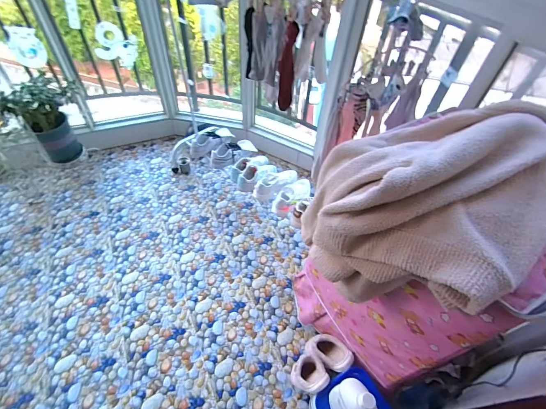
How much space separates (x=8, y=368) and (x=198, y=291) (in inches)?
31.08

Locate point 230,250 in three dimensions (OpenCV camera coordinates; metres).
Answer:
(-0.234, 0.256, 1.573)

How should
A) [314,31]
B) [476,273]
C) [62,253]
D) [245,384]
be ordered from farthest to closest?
[62,253] → [245,384] → [314,31] → [476,273]

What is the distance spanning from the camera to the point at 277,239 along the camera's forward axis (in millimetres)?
1644

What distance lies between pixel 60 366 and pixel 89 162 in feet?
4.117

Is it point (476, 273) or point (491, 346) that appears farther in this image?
point (491, 346)

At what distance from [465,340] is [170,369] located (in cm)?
109.3

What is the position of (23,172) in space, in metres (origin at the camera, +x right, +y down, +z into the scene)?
(-1.496, -0.193, 1.700)

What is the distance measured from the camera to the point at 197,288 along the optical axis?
4.711 feet

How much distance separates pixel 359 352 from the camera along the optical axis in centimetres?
105.3

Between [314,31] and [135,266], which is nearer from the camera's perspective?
[314,31]

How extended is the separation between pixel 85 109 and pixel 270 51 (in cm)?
144.1

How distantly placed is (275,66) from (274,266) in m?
0.973

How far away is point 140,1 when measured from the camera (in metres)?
1.566

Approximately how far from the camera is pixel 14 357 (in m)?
1.193

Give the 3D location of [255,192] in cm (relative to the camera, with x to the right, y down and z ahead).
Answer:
(-9.6, -6.7, 151.8)

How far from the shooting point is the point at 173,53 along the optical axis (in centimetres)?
185.0

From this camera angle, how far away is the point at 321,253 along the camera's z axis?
2.410ft

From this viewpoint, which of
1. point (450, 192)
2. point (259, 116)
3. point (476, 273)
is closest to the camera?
point (476, 273)

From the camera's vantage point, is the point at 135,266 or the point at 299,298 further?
the point at 135,266

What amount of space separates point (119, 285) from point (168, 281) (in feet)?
0.773

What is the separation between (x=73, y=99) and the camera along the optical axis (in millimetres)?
1696

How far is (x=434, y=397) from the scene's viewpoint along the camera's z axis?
1.050 meters
